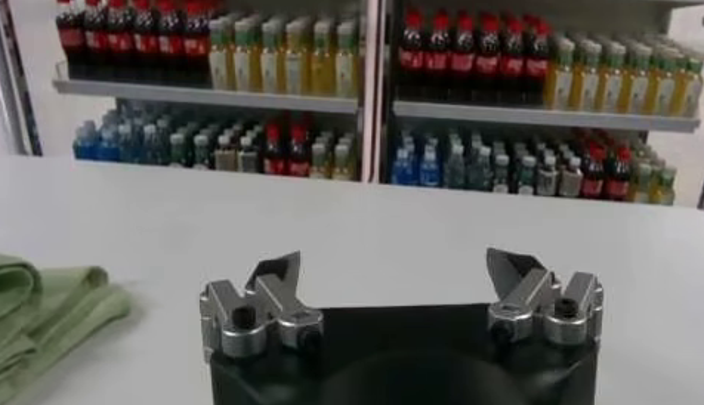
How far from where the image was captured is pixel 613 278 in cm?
44.1

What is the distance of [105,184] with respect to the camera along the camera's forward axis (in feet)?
2.04

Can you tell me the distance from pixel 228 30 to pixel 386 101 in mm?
503

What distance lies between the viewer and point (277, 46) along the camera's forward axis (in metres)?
1.42

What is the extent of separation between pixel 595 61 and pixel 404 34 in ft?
1.77

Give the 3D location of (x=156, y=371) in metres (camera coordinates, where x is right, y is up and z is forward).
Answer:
(-0.127, -0.111, 0.340)

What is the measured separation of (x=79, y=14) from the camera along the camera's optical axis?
1487mm

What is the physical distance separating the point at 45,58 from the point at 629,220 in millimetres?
2457

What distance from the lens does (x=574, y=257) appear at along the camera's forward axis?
0.47 m

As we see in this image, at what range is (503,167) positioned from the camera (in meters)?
1.42

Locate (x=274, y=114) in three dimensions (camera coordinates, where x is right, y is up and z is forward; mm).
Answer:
(-256, 297, 1681)

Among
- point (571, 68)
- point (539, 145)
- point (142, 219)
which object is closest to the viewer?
point (142, 219)

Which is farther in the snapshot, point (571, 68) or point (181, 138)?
point (181, 138)

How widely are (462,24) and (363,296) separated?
3.671 feet

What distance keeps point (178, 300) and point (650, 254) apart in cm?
45.5

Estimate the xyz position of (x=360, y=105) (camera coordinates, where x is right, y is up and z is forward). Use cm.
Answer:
(2.6, 27.5, 138.9)

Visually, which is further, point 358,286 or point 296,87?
point 296,87

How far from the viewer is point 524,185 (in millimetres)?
1426

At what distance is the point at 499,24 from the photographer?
1385mm

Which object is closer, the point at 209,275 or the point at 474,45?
the point at 209,275

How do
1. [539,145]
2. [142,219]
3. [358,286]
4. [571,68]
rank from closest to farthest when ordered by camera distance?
[358,286] < [142,219] < [571,68] < [539,145]

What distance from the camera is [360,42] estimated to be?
4.627ft

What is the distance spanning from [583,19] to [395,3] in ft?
2.33
